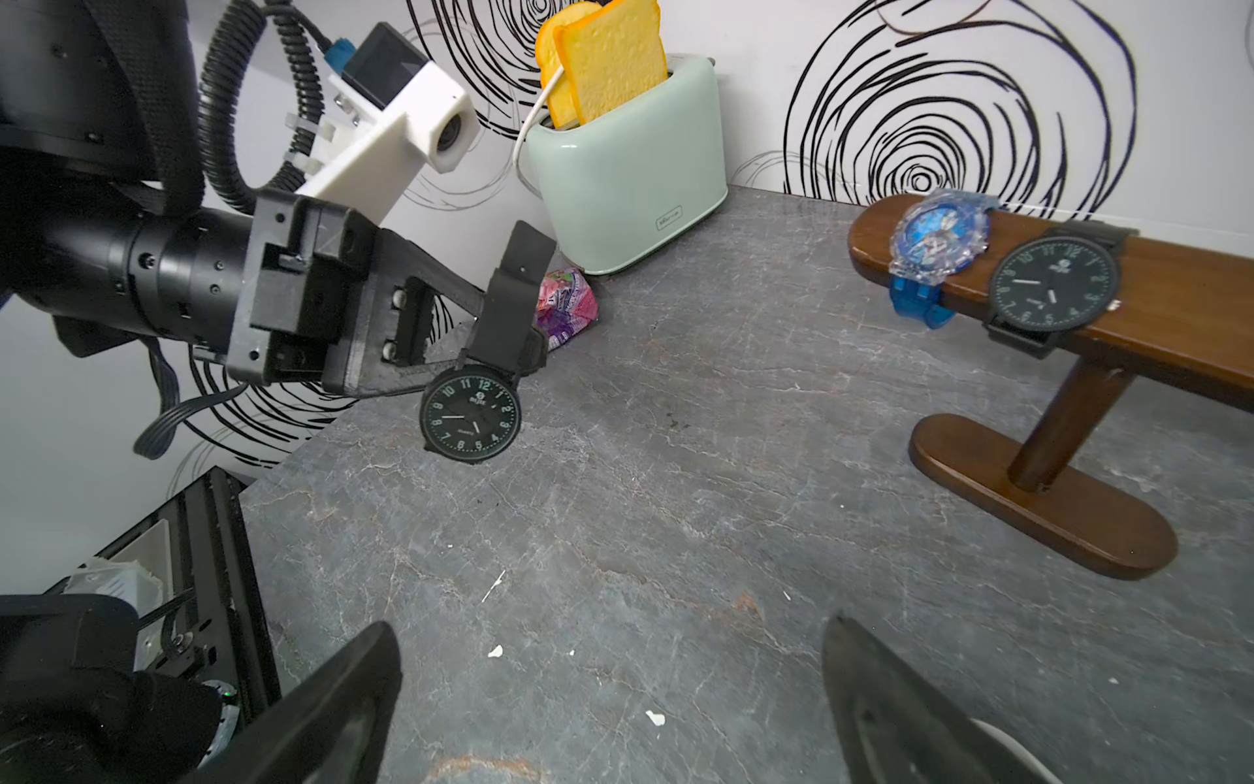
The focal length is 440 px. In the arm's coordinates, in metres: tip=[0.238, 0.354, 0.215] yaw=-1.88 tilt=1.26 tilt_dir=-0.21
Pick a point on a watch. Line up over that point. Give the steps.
Watch: at (942, 227)
Going straight down, the gripper lands at: (733, 771)
Offset right in the picture: about 0.150 m
Offset up in the picture: about 0.170 m
Picture right, in the arm's axes = (cos(yaw), sin(yaw)) = (cos(-1.88), sin(-1.88)) = (-0.304, -0.953)
Picture up, in the arm's axes = (-sin(yaw), cos(yaw)) = (0.953, -0.304)
Move = offset right * picture right + offset up * picture up = 0.150 * (-0.304, -0.953) + 0.170 * (0.953, -0.304) = (0.116, -0.195) m
Target = tip + move = (0.238, 0.354) + (0.116, -0.195) = (0.354, 0.159) m
Distance to move = sqrt(0.116^2 + (-0.195)^2) = 0.227 m
Lined up to begin with (within 0.02 m)? 0.227 >= 0.02, so no
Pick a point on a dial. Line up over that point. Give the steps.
Dial: at (1055, 281)
Going straight down, the gripper lands at: (733, 771)
Offset right in the picture: about 0.176 m
Offset up in the picture: about 0.130 m
Picture right, in the arm's axes = (cos(yaw), sin(yaw)) = (cos(-1.88), sin(-1.88)) = (-0.304, -0.953)
Picture up, in the arm's axes = (-sin(yaw), cos(yaw)) = (0.953, -0.304)
Move = offset right * picture right + offset up * picture up = 0.176 * (-0.304, -0.953) + 0.130 * (0.953, -0.304) = (0.070, -0.207) m
Target = tip + move = (0.238, 0.354) + (0.070, -0.207) = (0.308, 0.147) m
Distance to move = sqrt(0.070^2 + (-0.207)^2) = 0.219 m
Lined up to begin with (within 0.02 m)? 0.219 >= 0.02, so no
